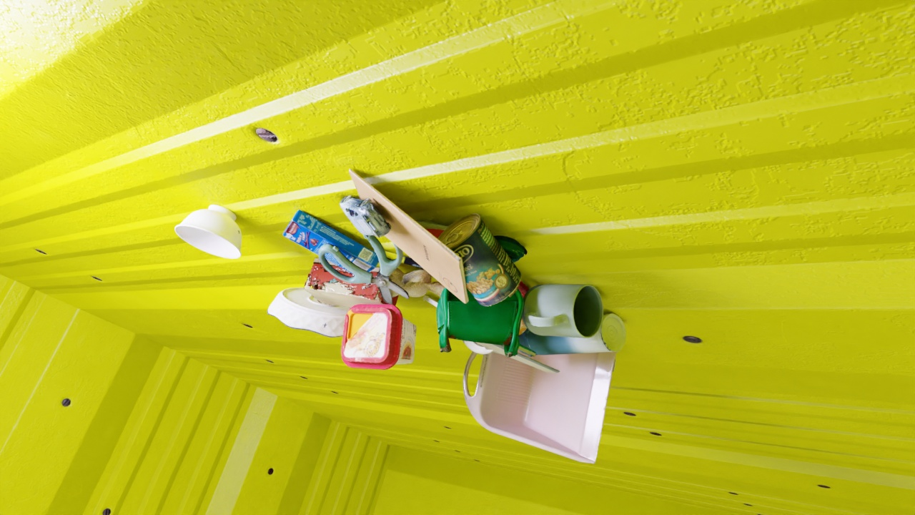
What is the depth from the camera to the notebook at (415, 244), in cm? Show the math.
Opposite edges: (349, 170), (466, 302)
Physical size across the line of sight ≈ 24.6 cm
Size in pixels = sqrt((466 - 349)^2 + (302 - 170)^2) = 176 px
Focal length ≈ 660 px
Distance = focal length * physical size / size in pixels = 660 * 24.6 / 176 = 92.3 cm
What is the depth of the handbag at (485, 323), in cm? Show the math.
Opposite edges: (437, 321), (521, 321)
Physical size across the line of sight ≈ 13.0 cm
Size in pixels = 521 - 437 = 84 px
Distance = focal length * physical size / size in pixels = 660 * 13.0 / 84 = 102.1 cm
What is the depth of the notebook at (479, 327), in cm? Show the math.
Opposite edges: (436, 320), (522, 320)
Physical size across the line of sight ≈ 15.8 cm
Size in pixels = 522 - 436 = 86 px
Distance = focal length * physical size / size in pixels = 660 * 15.8 / 86 = 121.3 cm
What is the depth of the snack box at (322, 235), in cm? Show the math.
Opposite edges: (290, 221), (377, 272)
Physical size across the line of sight ≈ 17.2 cm
Size in pixels = sqrt((377 - 290)^2 + (272 - 221)^2) = 101 px
Distance = focal length * physical size / size in pixels = 660 * 17.2 / 101 = 112.4 cm
